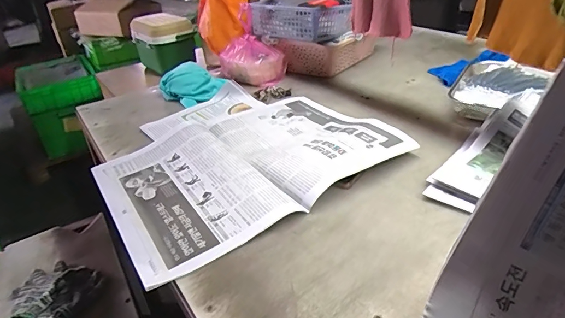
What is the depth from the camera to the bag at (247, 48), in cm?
116.6
